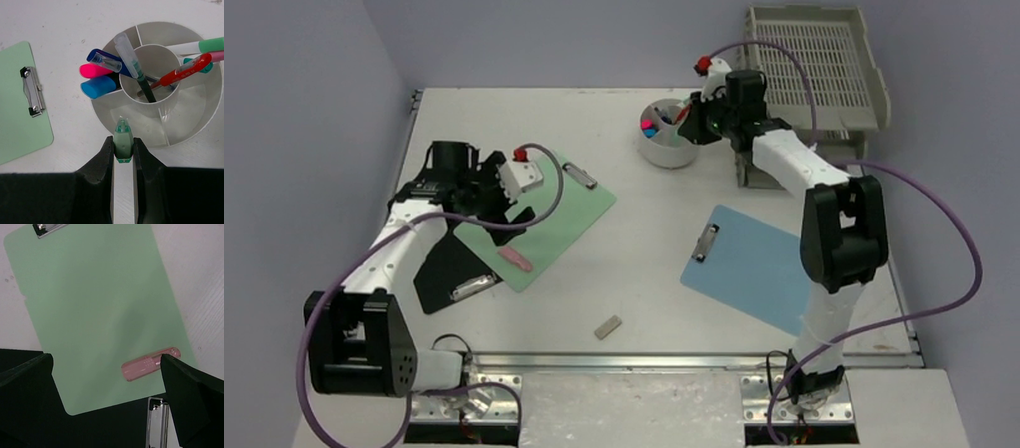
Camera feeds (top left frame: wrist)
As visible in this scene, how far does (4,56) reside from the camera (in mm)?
388

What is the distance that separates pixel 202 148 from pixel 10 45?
41.2 cm

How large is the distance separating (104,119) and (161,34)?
12.4cm

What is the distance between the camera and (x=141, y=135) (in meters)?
0.279

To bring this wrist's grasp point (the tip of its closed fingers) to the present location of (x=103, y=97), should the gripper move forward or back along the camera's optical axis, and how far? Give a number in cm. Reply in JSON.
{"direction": "forward", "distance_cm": 7.0}

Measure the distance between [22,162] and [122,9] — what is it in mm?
329

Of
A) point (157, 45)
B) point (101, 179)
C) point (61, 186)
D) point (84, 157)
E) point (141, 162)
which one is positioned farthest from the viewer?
point (84, 157)

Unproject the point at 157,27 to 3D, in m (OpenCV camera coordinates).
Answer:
(0.054, -0.101, 0.214)

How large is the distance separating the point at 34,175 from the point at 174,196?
0.027 m

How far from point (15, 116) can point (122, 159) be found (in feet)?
0.975

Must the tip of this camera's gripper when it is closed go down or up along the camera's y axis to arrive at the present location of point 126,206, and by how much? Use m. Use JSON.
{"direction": "down", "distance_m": 0.119}

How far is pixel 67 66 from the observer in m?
0.345

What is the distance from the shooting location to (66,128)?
0.325 metres

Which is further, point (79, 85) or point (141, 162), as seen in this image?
point (79, 85)

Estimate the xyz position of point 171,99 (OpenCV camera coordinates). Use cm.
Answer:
(6.0, -1.3, 18.1)

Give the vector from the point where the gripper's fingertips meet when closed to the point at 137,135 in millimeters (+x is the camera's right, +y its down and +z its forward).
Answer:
(30, 12, 132)

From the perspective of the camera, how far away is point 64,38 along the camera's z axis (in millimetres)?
357

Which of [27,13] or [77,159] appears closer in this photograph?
[77,159]

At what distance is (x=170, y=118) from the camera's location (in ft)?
0.894

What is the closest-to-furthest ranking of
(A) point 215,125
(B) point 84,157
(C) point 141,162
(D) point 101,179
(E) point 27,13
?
(D) point 101,179 → (C) point 141,162 → (A) point 215,125 → (B) point 84,157 → (E) point 27,13

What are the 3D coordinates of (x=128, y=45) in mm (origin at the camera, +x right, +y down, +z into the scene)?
(13, -55, 151)

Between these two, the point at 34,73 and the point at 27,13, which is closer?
the point at 34,73

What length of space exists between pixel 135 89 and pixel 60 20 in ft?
0.831

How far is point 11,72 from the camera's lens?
37.7 centimetres

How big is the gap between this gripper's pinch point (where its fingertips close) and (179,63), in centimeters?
9.3

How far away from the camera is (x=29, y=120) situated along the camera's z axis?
34.8 cm

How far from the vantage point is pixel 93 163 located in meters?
0.093
